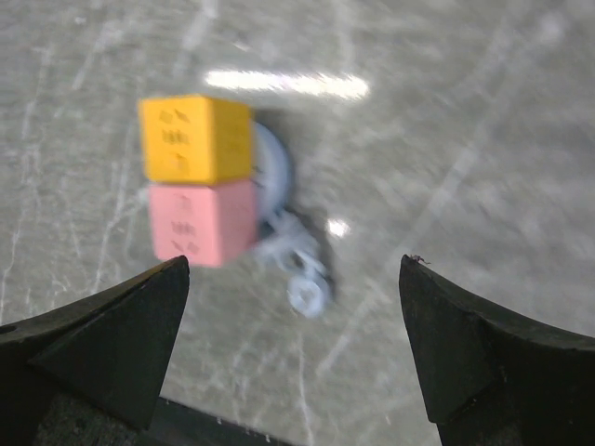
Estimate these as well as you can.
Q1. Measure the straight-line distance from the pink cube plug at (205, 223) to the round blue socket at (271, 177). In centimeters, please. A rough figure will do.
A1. 8 cm

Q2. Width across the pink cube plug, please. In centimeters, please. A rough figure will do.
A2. 8 cm

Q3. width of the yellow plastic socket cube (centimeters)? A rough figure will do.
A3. 6 cm

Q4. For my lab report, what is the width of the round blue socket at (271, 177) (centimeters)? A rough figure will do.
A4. 3 cm

